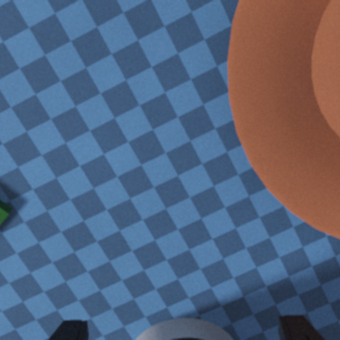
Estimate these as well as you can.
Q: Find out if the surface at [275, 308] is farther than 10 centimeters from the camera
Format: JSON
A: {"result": true}
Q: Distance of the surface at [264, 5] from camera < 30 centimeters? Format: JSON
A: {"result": true}
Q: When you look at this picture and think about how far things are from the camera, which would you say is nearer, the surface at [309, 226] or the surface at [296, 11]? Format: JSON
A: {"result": "surface at [296, 11]"}
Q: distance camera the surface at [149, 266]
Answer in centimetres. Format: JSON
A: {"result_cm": 25.5}
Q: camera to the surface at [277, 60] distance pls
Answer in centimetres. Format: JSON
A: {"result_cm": 21.0}
